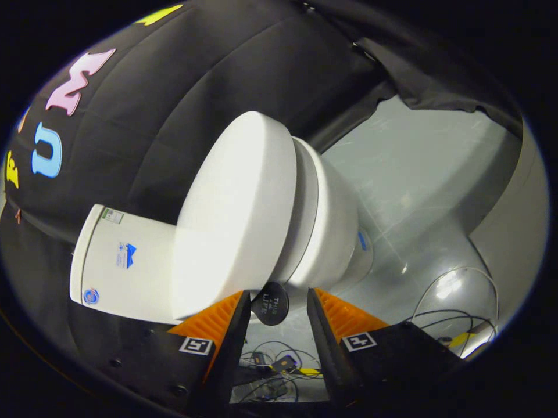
Q: How far away does the grey floor near 410,174 sit from the point where this was shot? No need to be exact. It may not be in the frame, in which case answer "None".
A: 47 centimetres
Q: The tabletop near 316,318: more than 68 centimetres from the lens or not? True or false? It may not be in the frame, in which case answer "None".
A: None
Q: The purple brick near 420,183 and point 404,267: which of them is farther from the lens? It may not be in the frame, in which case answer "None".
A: None
Q: Locate a black cloth wall and estimate the distance from the camera (cm). It may not be in the frame, in which case answer "None".
A: 160,116, 48 centimetres
